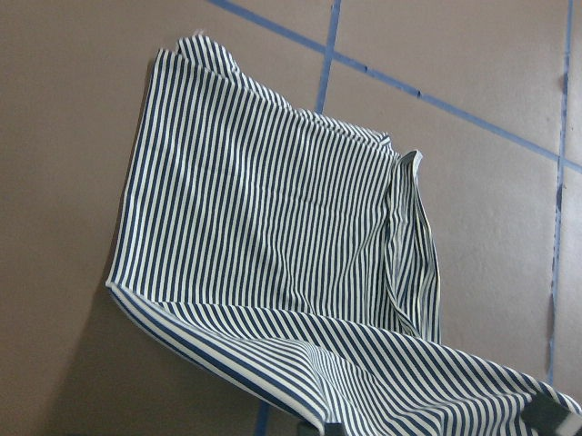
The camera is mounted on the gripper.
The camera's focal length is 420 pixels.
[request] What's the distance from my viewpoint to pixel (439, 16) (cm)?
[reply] 54.0cm.
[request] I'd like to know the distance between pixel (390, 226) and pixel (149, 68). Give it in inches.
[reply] Roughly 11.1in.
